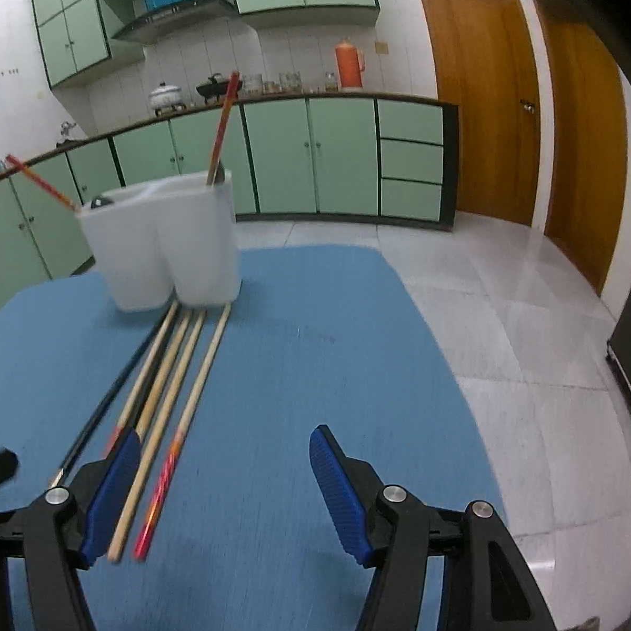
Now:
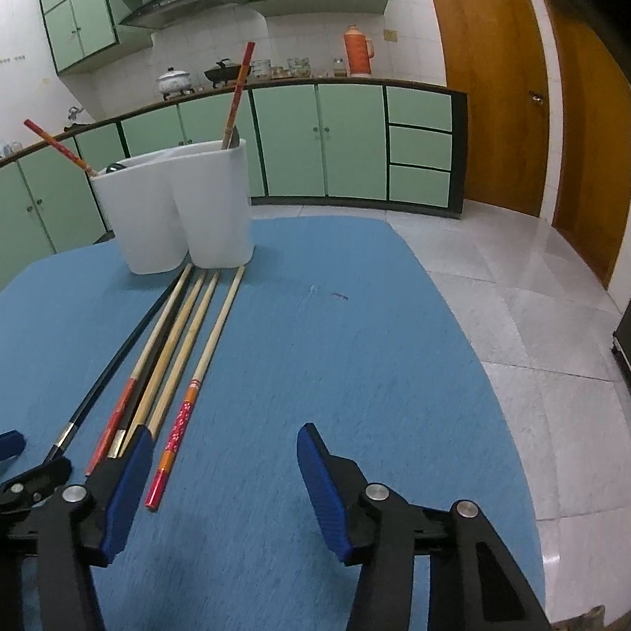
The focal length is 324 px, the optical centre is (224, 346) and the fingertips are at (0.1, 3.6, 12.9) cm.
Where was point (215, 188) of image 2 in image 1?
[198, 225]
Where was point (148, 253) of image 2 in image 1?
[134, 290]
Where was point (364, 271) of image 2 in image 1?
[351, 304]
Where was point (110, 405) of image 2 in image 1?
[98, 452]
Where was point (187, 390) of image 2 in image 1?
[173, 437]
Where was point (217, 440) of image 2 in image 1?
[206, 489]
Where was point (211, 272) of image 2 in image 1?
[197, 310]
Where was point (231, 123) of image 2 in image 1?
[215, 158]
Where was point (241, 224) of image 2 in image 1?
[227, 261]
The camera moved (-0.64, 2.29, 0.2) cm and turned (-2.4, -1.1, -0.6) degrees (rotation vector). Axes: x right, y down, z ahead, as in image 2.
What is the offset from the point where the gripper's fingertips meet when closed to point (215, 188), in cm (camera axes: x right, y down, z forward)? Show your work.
In image 1: (198, 225)
Lens distortion: too large to triangulate
Depth by eye ~ 25.0 cm
Right of the camera ~ -0.8 cm
Down from the camera ~ -13.4 cm
From the fingertips = (right, down, depth) - fingertips = (-0.8, -13.4, 25.0) - (0.1, 3.6, 12.9) = (-0.9, -17.0, 12.1) cm
Would the fingertips close on that exact spot? no
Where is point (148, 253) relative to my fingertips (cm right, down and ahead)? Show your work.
In image 1: (134, 290)
Lens distortion: too large to triangulate
Depth by eye ~ 31.5 cm
Right of the camera ~ -7.8 cm
Down from the camera ~ -9.5 cm
From the fingertips = (right, down, depth) - fingertips = (-7.8, -9.5, 31.5) - (0.1, 3.6, 12.9) = (-7.9, -13.1, 18.6) cm
Would the fingertips close on that exact spot? no
